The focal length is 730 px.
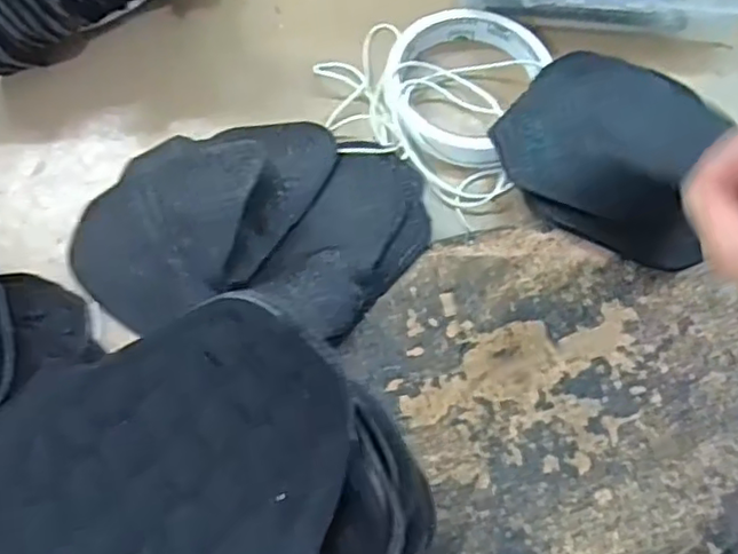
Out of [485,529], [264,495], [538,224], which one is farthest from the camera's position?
[538,224]

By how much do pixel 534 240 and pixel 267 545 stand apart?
201mm

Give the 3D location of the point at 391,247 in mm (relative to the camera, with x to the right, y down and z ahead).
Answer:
(11, -14, 338)

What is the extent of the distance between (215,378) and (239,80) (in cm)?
23.0

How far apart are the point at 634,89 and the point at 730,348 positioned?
0.145 metres

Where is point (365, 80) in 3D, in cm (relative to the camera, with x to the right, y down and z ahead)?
(-0.2, -10.6, 39.1)

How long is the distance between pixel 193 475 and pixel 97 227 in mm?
186

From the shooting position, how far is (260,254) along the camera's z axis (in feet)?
1.098

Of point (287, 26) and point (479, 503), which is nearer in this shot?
point (479, 503)

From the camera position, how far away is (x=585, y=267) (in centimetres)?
34.0

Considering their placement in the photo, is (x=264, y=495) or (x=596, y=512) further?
(x=596, y=512)

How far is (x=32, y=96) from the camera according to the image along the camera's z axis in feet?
1.291

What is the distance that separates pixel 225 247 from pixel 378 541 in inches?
6.15

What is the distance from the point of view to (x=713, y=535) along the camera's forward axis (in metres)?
0.296

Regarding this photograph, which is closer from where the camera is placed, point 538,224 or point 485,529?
point 485,529

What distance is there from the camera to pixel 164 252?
332 millimetres

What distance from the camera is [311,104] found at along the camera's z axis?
15.41 inches

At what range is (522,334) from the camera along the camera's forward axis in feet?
1.073

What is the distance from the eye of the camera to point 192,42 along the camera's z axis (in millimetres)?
410

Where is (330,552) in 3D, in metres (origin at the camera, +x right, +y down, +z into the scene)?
(-0.011, 0.079, 0.212)

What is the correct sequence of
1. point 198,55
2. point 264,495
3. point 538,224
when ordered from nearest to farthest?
point 264,495 < point 538,224 < point 198,55

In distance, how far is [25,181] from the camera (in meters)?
0.367

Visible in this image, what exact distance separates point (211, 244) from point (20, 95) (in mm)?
160
